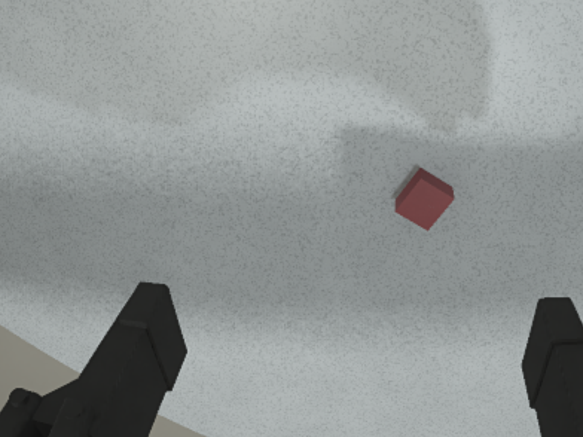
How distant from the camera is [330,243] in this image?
271 millimetres

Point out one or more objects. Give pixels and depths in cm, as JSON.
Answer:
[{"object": "block", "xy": [424, 199], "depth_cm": 23.5}]

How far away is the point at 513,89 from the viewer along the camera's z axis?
211 millimetres

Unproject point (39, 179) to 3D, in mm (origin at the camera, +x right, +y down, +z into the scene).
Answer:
(-148, -20, 288)

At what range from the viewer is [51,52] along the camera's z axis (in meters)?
0.244

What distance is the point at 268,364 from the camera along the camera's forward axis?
329 mm

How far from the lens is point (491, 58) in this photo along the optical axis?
0.675 ft

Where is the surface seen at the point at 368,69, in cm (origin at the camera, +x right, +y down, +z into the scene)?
(3.2, -6.4, 21.9)

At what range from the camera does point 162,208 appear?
11.02 inches

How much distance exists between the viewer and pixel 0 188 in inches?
11.76

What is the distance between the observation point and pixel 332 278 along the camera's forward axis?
0.283 meters
